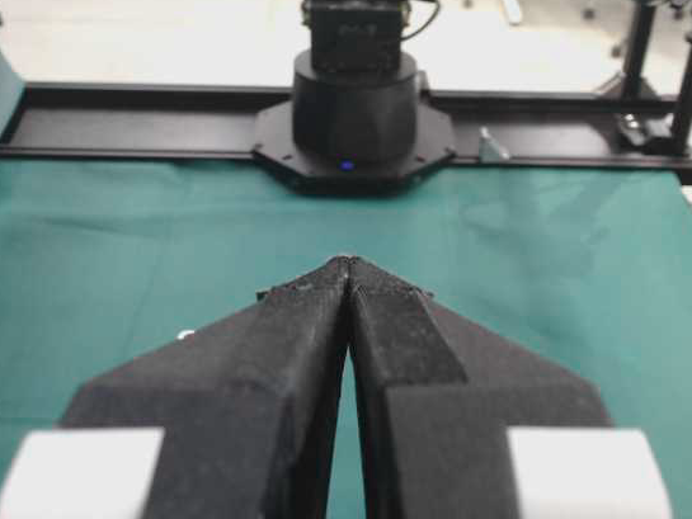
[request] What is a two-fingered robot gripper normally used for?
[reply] It is used to grasp and move objects.
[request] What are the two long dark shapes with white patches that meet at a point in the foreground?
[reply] Gripper fingers
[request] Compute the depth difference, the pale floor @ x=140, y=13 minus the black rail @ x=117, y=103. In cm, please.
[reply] 254.5 cm
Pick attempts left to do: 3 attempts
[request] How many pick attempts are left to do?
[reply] 3 attempts
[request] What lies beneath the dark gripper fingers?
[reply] A green surface is beneath the gripper fingers.
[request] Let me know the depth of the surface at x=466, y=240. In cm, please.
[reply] 70.7 cm
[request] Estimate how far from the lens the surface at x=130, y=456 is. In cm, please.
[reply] 5.7 cm
